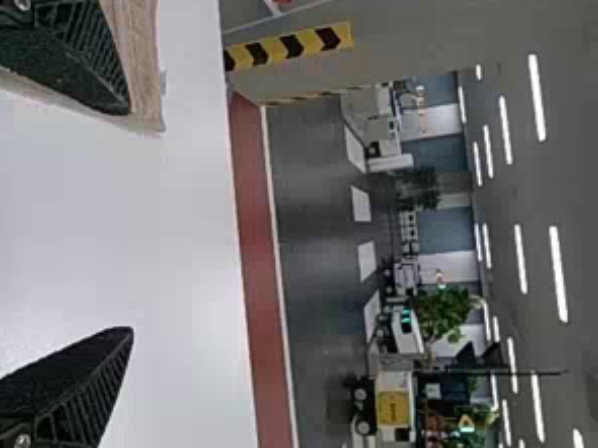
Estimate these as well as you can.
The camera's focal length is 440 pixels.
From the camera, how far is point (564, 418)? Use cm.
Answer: 646.2 centimetres
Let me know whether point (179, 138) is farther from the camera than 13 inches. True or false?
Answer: True
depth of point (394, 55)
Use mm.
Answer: 2439 millimetres
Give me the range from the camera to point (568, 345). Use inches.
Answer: 230.1 inches
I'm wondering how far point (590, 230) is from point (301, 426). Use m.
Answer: 3.670 metres
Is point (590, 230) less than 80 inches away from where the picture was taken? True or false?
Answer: False
